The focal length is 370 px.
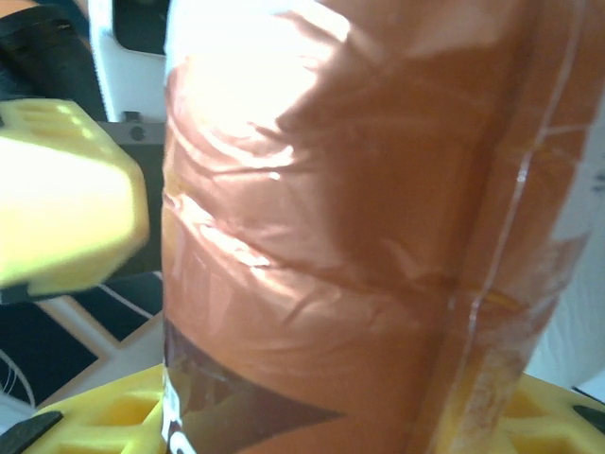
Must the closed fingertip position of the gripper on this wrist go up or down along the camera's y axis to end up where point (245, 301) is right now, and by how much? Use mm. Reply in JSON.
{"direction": "up", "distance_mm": 25}

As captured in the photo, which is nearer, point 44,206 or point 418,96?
point 418,96

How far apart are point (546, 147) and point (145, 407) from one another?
7.7 centimetres

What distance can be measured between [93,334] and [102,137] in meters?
0.711

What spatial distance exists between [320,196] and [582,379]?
461 millimetres

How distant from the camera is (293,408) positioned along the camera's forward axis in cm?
5.1

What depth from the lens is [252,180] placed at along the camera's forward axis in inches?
2.00

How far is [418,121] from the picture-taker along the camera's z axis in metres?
0.047

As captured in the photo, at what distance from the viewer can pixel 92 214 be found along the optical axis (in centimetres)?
7.4

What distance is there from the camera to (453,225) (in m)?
0.050

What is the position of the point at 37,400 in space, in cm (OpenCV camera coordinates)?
(-47.3, 30.2, 66.0)

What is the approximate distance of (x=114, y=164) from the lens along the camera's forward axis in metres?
0.074

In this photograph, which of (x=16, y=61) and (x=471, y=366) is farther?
(x=16, y=61)

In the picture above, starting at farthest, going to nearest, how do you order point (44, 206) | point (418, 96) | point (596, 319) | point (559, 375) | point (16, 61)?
point (559, 375) > point (596, 319) > point (16, 61) > point (44, 206) > point (418, 96)

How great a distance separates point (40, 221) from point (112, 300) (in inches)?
26.92

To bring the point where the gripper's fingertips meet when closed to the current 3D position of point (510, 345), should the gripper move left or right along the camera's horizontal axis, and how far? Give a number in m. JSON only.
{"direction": "right", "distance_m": 0.030}

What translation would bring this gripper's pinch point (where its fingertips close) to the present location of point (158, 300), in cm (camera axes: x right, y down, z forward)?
(-28.0, 9.9, 62.5)

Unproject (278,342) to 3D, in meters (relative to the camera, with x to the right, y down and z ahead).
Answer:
(-0.003, 0.015, 0.051)

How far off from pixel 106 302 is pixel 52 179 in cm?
69.0

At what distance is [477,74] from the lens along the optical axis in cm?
4.7

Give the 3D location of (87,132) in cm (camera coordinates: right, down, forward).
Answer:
(-5.2, -2.4, 8.9)

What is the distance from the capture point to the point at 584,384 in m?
0.378

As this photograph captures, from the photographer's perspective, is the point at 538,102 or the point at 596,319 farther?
the point at 596,319

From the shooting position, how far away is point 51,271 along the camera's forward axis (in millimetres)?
80

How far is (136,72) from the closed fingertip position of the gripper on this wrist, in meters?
0.130

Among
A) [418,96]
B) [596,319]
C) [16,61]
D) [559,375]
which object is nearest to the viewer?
[418,96]
